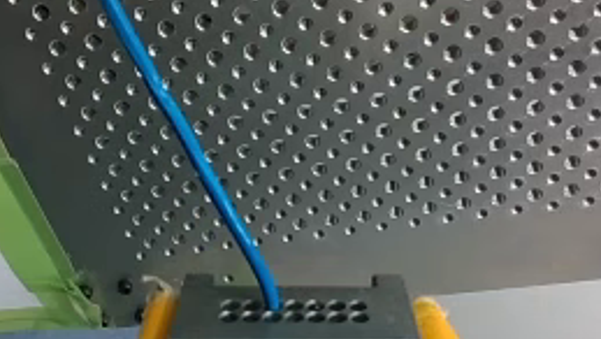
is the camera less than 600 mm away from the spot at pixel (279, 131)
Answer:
Yes
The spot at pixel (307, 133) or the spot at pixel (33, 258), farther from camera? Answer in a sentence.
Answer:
Measured from the camera, the farther of the spot at pixel (307, 133) and the spot at pixel (33, 258) is the spot at pixel (33, 258).
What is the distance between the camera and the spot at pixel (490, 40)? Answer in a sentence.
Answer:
The spot at pixel (490, 40) lies at roughly 360 mm from the camera.
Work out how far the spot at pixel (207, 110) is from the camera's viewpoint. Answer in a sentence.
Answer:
The spot at pixel (207, 110) is at a depth of 389 mm.
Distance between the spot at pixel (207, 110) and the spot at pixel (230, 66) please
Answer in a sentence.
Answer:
The distance separating the spot at pixel (207, 110) and the spot at pixel (230, 66) is roughly 31 mm.
